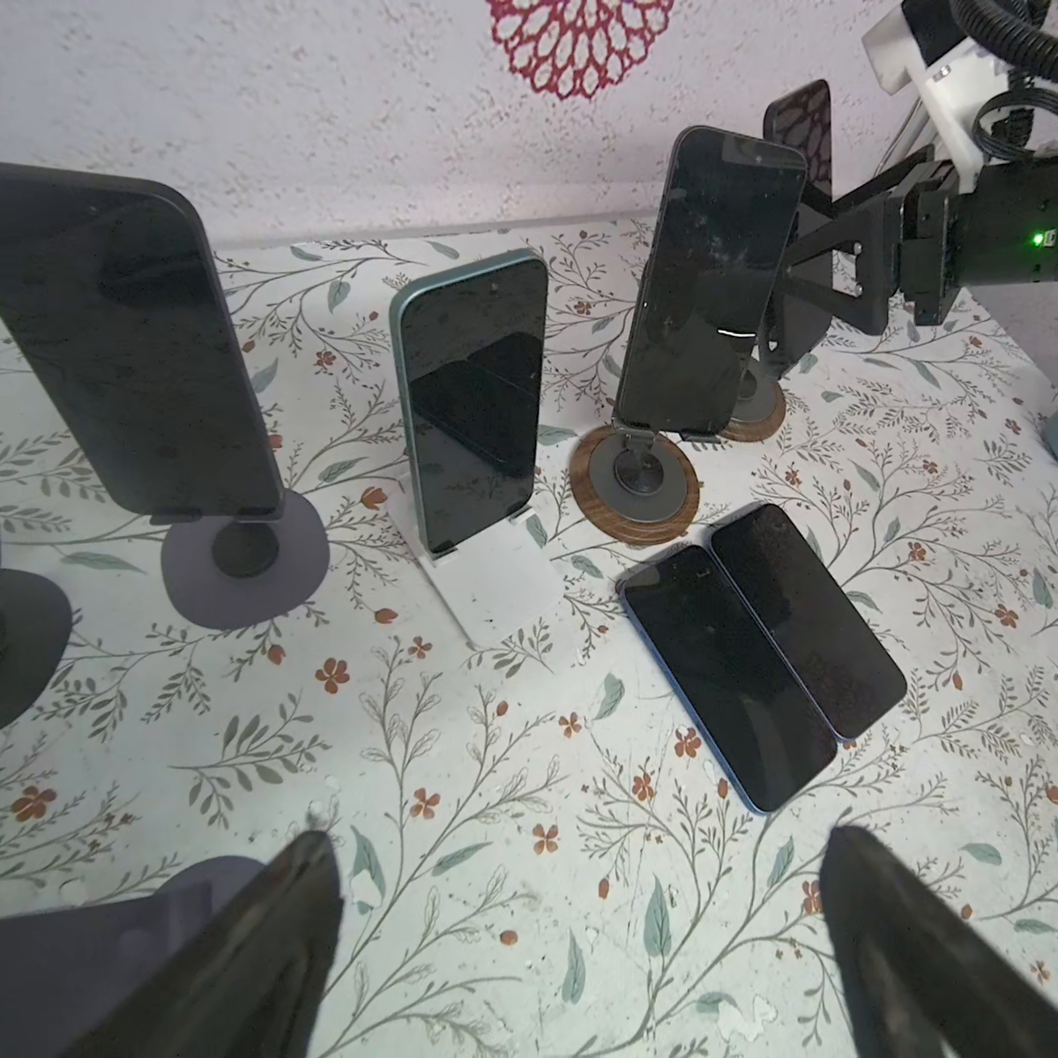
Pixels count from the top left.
is the tall dark glossy phone at (737, 178) more than 4cm across
[A] Yes
[B] No
A

In camera terms, the target is the black slab phone at (466, 317): what left/right, up/down and forward/back move should the grey stand at (243, 570) make to get there?
[A] right: 13.9cm, down: 10.1cm and back: 8.8cm
[B] left: 13.9cm, down: 10.1cm and back: 8.8cm
[C] right: 13.9cm, up: 10.1cm and back: 8.8cm
[D] left: 13.9cm, up: 10.1cm and back: 8.8cm
C

Which way along the image's horizontal axis does the tall dark glossy phone at (737, 178) need to go to meet the black slab phone at (466, 317)? Pick left or right.
[A] left
[B] right
A

Picture-wise, does getting the grey stand at (243, 570) to the tall dark glossy phone at (737, 178) require moving it down or up?
[A] down
[B] up
B

